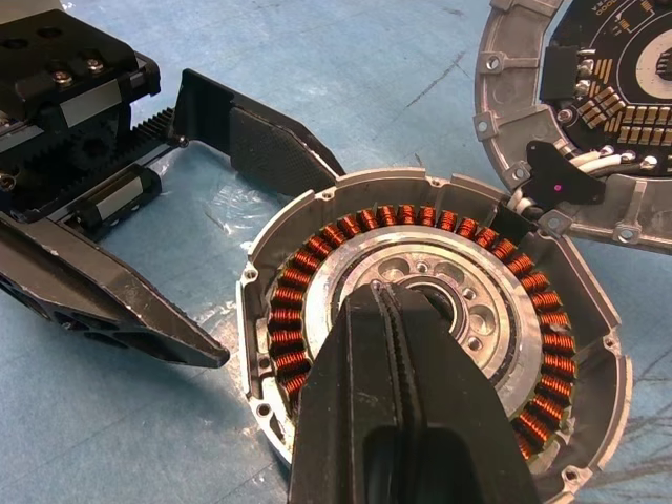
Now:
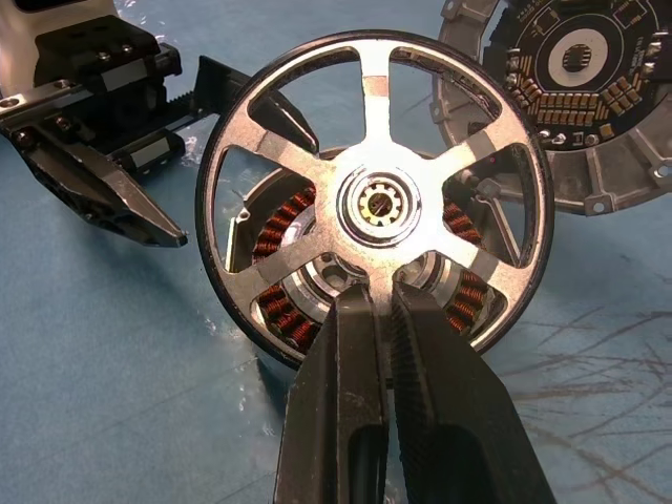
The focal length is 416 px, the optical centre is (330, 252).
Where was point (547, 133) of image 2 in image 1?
[631, 156]
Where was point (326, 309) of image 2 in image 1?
hidden
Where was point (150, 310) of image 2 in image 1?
[119, 401]
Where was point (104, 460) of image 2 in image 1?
out of view
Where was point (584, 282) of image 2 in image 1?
[643, 320]
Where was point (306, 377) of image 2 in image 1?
on the gripper
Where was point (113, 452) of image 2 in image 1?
out of view
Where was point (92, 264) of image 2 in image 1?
[27, 337]
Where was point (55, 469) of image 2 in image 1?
out of view
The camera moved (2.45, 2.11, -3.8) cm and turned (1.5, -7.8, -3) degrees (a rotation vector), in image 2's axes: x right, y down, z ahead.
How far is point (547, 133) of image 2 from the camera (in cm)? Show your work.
Match in image 1: (631, 156)
Lens distortion: small
With the camera's turn undone = (631, 156) rotated by (-1.5, 7.8, 3) degrees = (730, 176)
Parallax in x = 730 − 547 = 183 px
Pixels from centre = 730 − 330 = 400 px
Depth = (focal length × move right − pixels from centre × move ahead) ÷ parallax = (416 × 2.45 − 400 × (-3.8)) ÷ 183 = (1019.2 − (-1520)) ÷ 183 = 2539.2 ÷ 183 = 13.9 cm
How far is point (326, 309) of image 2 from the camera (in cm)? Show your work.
Match in image 1: hidden, so can't triangulate
Depth by eye ≈ 11.3 cm
